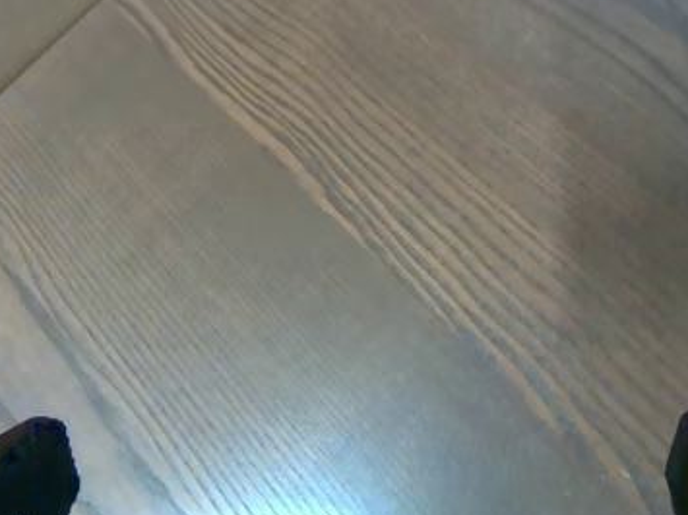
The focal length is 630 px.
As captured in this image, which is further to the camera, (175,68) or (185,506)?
(175,68)

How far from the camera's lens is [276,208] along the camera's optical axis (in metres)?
0.419

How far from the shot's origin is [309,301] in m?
0.400

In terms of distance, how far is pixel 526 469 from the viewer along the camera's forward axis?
13.91 inches

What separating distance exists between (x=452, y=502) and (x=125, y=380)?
217mm

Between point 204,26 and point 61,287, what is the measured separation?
0.707 ft

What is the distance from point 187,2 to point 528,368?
1.182 feet

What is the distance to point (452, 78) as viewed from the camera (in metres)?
0.415

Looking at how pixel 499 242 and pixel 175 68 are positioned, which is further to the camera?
pixel 175 68

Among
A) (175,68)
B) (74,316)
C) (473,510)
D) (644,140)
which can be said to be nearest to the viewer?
(473,510)

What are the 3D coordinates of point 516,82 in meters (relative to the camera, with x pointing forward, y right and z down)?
(0.405, 0.113, -0.115)

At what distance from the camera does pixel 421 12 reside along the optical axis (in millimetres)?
431

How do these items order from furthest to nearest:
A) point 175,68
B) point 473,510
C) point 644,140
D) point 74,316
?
point 175,68 > point 74,316 > point 644,140 > point 473,510

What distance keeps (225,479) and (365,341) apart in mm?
117

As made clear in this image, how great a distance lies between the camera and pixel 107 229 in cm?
44.1

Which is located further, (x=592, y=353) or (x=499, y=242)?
(x=499, y=242)

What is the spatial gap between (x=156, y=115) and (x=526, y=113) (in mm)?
260

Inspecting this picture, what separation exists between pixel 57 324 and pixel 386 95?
0.272 m

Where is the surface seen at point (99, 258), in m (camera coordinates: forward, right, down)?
(0.437, -0.168, 0.000)

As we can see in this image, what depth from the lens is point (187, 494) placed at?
0.388 m

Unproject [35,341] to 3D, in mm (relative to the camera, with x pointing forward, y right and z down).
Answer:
(432, -209, 57)

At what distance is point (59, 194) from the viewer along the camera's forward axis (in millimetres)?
455

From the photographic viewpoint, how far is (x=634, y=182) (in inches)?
14.79
